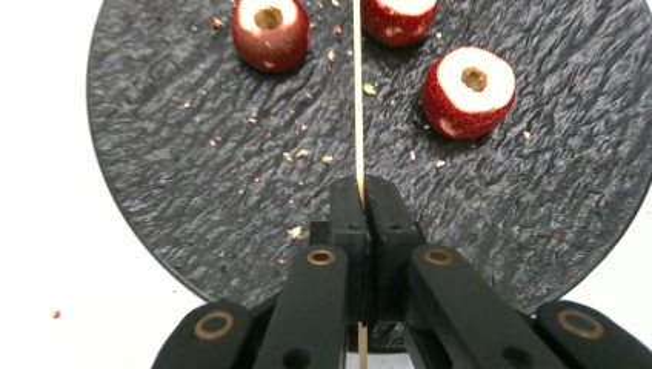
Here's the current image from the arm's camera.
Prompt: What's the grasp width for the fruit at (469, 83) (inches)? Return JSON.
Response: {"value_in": 1.2}

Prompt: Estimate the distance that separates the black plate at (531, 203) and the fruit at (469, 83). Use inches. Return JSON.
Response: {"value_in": 1.9}

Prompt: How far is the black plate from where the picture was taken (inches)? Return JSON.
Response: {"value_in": 4.5}

